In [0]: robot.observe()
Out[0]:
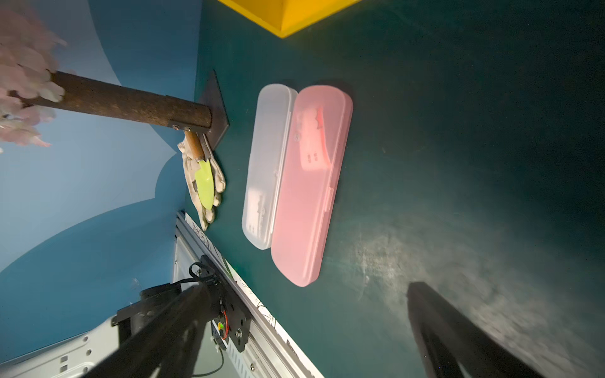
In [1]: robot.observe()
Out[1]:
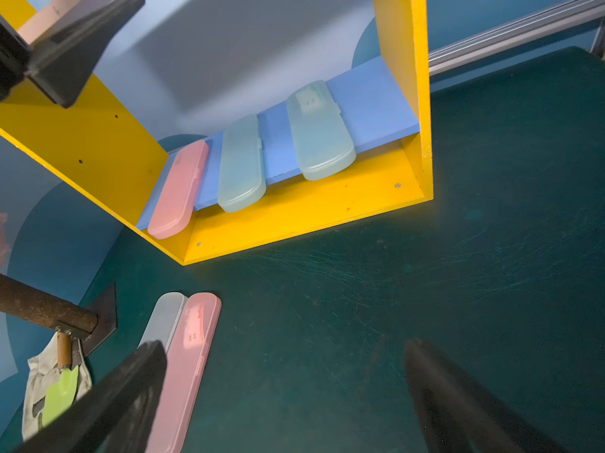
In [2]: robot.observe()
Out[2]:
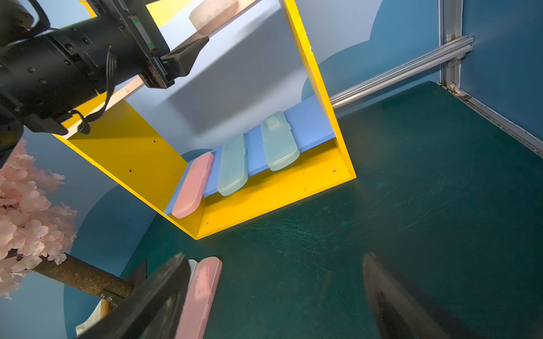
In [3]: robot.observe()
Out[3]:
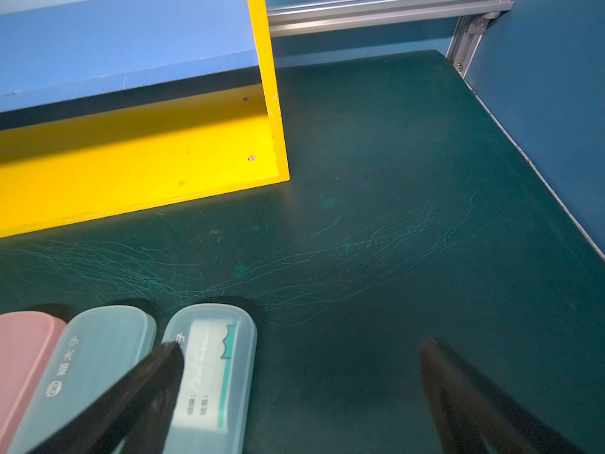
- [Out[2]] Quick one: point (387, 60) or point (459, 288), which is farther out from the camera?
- point (387, 60)
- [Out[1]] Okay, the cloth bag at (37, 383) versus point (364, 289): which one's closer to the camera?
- point (364, 289)
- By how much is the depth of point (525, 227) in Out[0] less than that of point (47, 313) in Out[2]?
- 42 centimetres
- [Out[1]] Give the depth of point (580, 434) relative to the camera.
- about 26 centimetres
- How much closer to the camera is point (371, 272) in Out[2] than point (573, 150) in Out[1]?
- 31 centimetres
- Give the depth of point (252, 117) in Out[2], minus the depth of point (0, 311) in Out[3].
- 46 centimetres
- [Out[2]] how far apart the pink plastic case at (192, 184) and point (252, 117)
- about 32 centimetres
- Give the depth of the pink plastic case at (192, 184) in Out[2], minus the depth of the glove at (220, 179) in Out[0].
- 10 centimetres
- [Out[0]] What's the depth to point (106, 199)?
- about 52 centimetres
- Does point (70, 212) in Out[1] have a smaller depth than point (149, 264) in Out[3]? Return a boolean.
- false
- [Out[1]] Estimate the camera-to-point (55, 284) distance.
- about 62 centimetres
